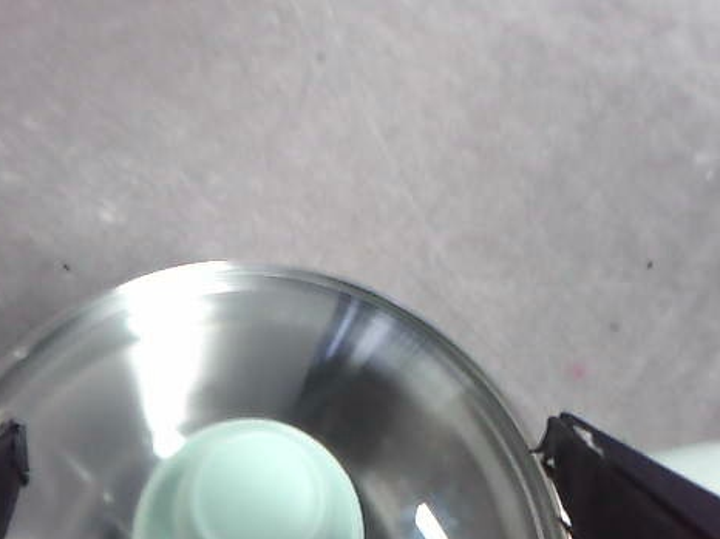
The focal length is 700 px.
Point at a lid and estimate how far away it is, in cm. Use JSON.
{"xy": [189, 348], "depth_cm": 19.1}
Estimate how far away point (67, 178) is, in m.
0.400
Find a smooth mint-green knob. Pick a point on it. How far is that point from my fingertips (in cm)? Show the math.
Where the fingertips would meet: at (293, 439), depth ~ 12.3 cm
Smooth mint-green knob: at (247, 536), depth ~ 13.2 cm
Forward = object depth - fingertip depth = 13.2 - 12.3 = 0.9 cm
Right of the fingertips ~ -0.9 cm
Down from the fingertips ~ 2.0 cm
Straight-line distance = sqrt(forward**2 + right**2 + down**2) = sqrt(0.9**2 + (-0.9)**2 + 2.0**2) = 2.4 cm
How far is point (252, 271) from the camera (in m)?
0.202
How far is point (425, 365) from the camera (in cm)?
20.0
